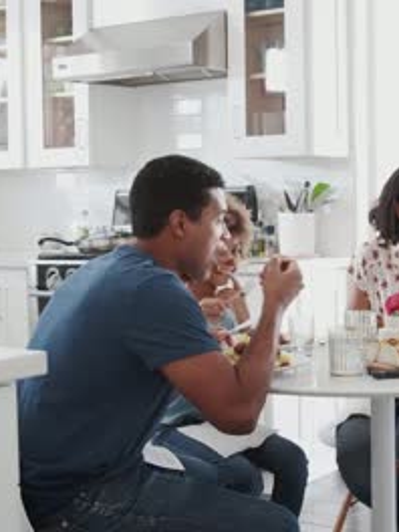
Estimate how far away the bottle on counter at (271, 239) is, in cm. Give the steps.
Edges: (270, 225), (274, 254)
Physical size ~ 12.8 cm
Size in pixels = sqrt((274 - 270)**2 + (254 - 225)**2) = 29 px
Focal length ~ 1020 px
Depth = focal length * physical size / size in pixels = 1020 * 12.8 / 29 = 450.2 cm
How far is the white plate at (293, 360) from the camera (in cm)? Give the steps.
Edges: (275, 360), (309, 365)
Physical size ~ 8.1 cm
Size in pixels = sqrt((309 - 275)**2 + (365 - 360)**2) = 34 px
Depth = focal length * physical size / size in pixels = 1020 * 8.1 / 34 = 243.0 cm
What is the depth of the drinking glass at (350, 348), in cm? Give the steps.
Edges: (345, 327), (345, 376)
Physical size ~ 10.9 cm
Size in pixels = 376 - 327 = 49 px
Depth = focal length * physical size / size in pixels = 1020 * 10.9 / 49 = 226.9 cm
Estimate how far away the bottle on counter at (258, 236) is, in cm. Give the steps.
Edges: (260, 221), (255, 257)
Physical size ~ 16.0 cm
Size in pixels = sqrt((260 - 255)**2 + (257 - 221)**2) = 36 px
Depth = focal length * physical size / size in pixels = 1020 * 16.0 / 36 = 453.3 cm
